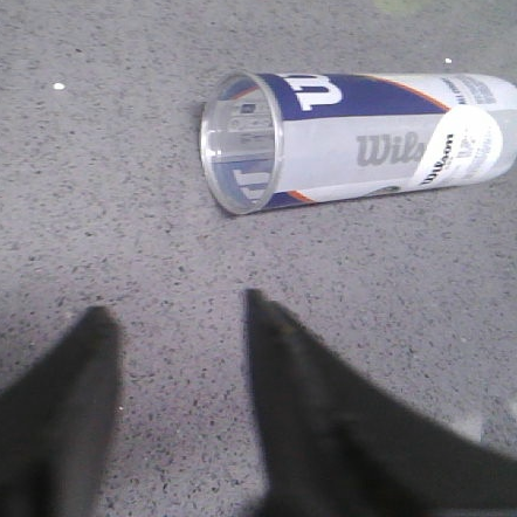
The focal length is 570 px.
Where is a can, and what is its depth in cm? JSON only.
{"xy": [288, 139], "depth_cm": 28.5}
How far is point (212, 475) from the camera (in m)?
0.27
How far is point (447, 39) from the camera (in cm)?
49.7
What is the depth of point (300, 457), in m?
0.09
